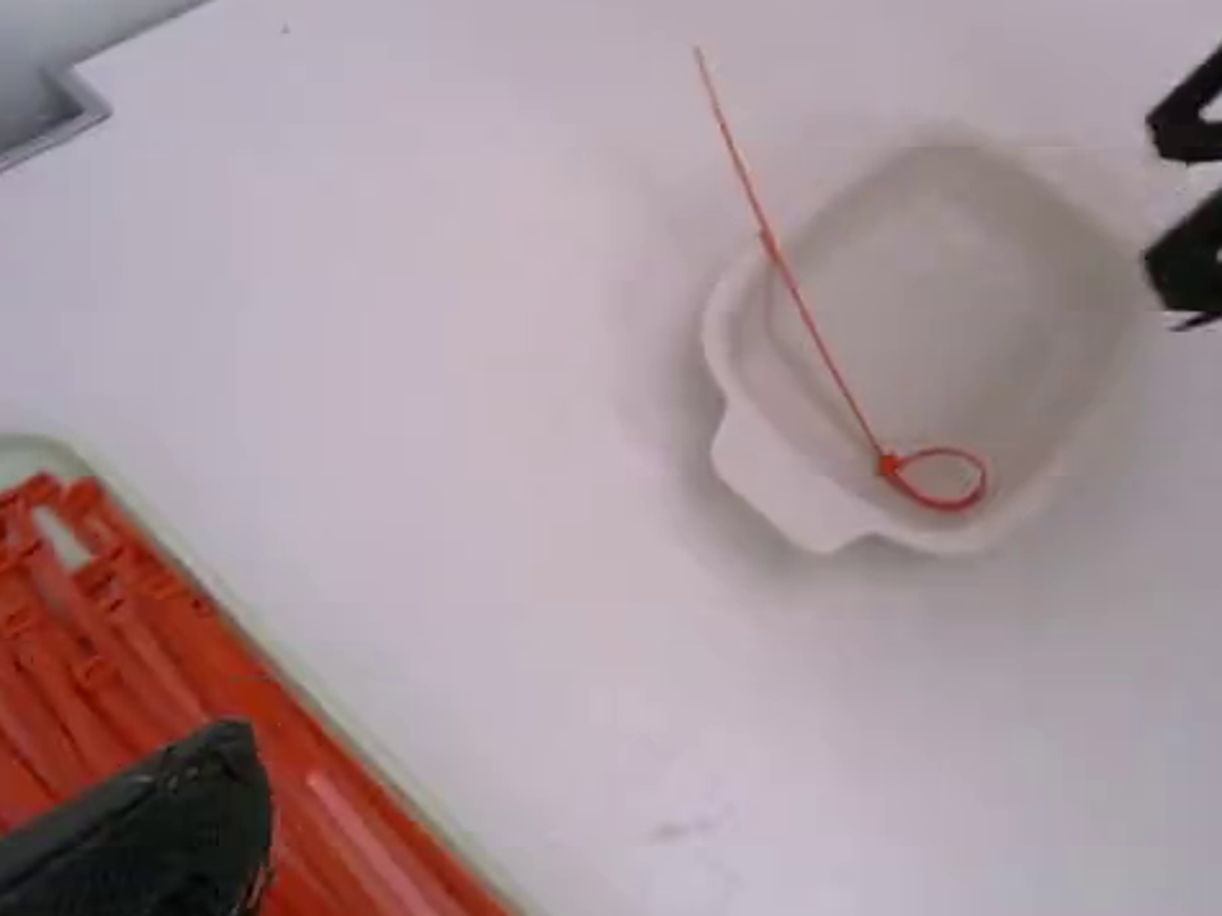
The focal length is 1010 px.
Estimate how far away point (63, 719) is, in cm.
28.4
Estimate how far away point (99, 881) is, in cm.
7.1
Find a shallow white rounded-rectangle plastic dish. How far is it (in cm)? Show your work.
Position in the image: (976, 304)
Edges: (779, 235), (1053, 477)
Size in pixels = sqrt((1053 - 779)^2 + (477 - 235)^2) = 366 px
Real size ≈ 14.7 cm
Distance = focal length * real size / size in pixels = 1010 * 14.7 / 366 = 40.6 cm
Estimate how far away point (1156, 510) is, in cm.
41.4
